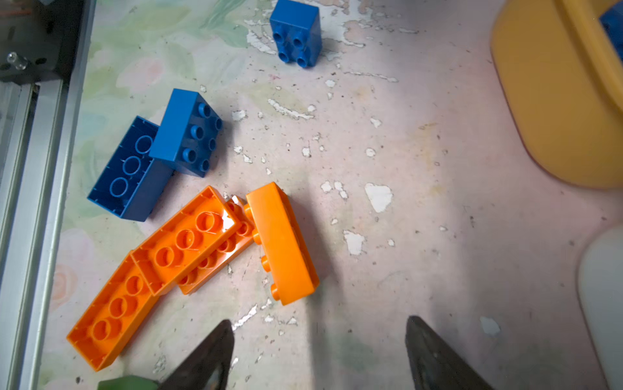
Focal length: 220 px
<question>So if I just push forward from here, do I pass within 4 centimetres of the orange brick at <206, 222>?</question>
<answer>No.</answer>
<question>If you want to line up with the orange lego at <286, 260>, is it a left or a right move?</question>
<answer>left</answer>
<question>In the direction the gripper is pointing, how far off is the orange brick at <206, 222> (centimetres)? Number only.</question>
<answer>6.4</answer>
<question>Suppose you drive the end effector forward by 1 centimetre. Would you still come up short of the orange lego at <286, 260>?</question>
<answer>Yes.</answer>
